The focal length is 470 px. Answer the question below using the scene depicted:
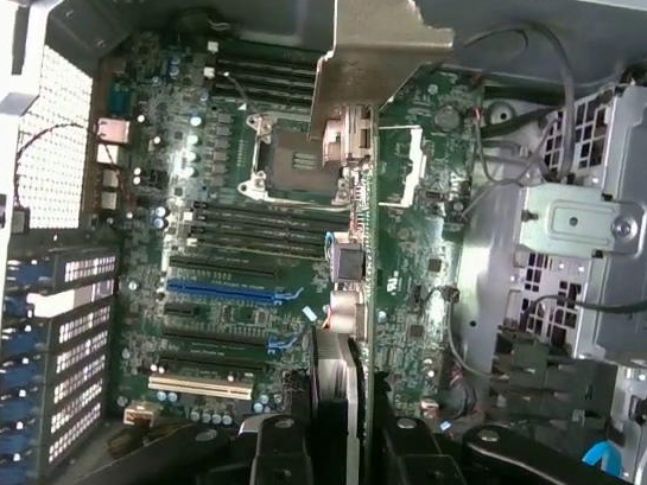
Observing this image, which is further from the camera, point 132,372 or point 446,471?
point 132,372

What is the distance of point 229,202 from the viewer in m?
0.390

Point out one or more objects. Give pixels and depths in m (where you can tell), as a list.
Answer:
- bracket [382,48]
- gpu [350,260]
- metal drive cage [596,237]: 0.330 m
- green motherboard [228,200]: 0.390 m

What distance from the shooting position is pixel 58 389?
29.9 centimetres

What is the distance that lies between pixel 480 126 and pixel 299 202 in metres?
0.171

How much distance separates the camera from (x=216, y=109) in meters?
0.387

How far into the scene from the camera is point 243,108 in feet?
1.276

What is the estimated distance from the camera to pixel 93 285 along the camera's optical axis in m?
0.339

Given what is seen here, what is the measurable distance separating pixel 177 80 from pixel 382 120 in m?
0.174

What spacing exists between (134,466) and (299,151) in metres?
0.328

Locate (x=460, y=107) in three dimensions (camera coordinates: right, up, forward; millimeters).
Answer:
(115, 114, 400)

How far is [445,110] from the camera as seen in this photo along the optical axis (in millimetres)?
392

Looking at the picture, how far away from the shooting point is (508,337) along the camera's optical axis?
13.79 inches

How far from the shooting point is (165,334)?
0.385 m

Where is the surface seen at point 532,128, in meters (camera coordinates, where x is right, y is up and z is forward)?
(0.187, 0.102, 0.423)

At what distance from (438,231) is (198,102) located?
0.750 feet

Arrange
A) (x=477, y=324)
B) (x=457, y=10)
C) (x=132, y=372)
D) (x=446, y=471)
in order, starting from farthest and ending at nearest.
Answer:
(x=477, y=324) → (x=132, y=372) → (x=457, y=10) → (x=446, y=471)
